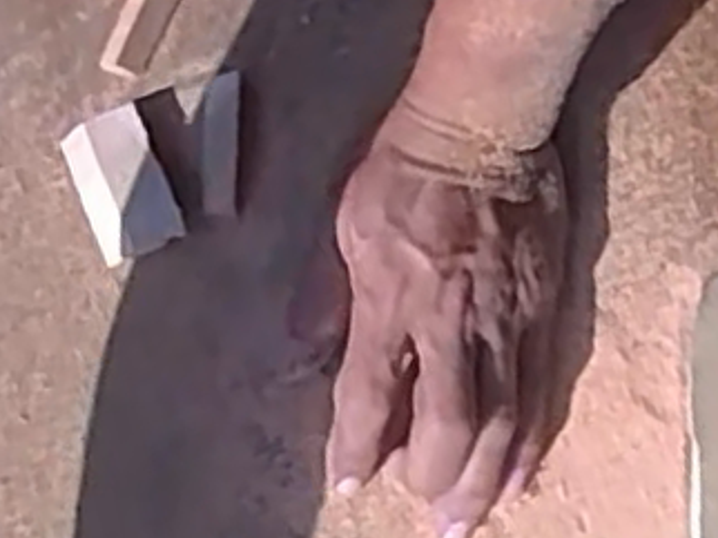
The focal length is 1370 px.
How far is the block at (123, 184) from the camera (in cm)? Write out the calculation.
Opposite edges: (92, 116), (151, 252)
Physical size ≈ 5.8 cm
Size in pixels = √((151 - 92)² + (252 - 116)²) = 148 px
Distance = focal length · physical size / size in pixels = 1370 · 5.8 / 148 = 53.7 cm
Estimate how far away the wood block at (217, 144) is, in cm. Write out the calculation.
Opposite edges: (221, 73), (215, 217)
Physical size ≈ 5.8 cm
Size in pixels = √((221 - 215)² + (217 - 73)²) = 144 px
Distance = focal length · physical size / size in pixels = 1370 · 5.8 / 144 = 55.2 cm
